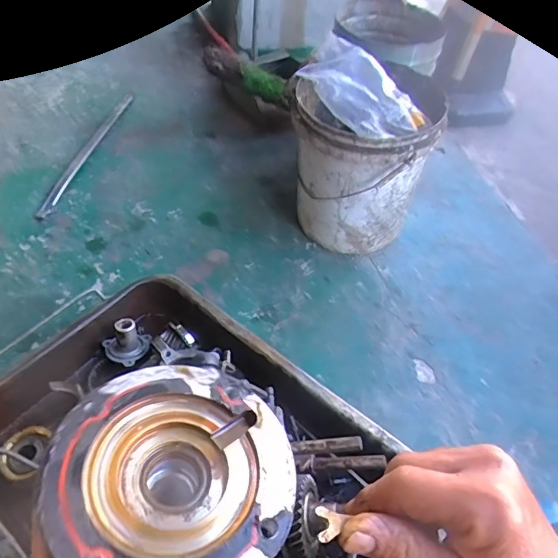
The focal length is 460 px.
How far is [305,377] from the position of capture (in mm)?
728

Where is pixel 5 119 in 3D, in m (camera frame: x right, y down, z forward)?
(-0.761, -0.444, 1.276)

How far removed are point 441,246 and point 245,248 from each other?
1.424ft

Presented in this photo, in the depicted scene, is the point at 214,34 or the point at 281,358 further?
the point at 214,34

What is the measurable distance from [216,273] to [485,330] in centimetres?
55.5

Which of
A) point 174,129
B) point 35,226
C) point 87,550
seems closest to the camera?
point 87,550

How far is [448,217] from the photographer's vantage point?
3.432ft

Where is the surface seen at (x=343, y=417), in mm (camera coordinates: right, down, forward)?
(97, 208, 691)

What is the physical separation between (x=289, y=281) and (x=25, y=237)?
588 millimetres

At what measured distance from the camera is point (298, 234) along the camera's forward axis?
1.067 meters

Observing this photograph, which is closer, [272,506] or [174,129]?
[272,506]

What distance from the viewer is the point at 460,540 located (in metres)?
0.209

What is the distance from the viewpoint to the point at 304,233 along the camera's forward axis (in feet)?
3.490

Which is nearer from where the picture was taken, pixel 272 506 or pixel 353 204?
pixel 272 506

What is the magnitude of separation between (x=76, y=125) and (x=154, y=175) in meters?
0.313

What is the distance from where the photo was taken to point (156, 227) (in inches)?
42.01

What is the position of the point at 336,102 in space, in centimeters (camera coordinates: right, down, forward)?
(10.6, -32.8, 85.5)

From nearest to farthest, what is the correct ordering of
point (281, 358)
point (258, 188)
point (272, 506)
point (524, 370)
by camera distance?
point (272, 506), point (281, 358), point (524, 370), point (258, 188)

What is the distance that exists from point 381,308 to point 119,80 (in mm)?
1203

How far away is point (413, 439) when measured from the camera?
78.2 cm

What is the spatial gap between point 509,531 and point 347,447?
0.346 m

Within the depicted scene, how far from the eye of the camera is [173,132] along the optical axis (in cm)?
131.8

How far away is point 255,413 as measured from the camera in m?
0.245
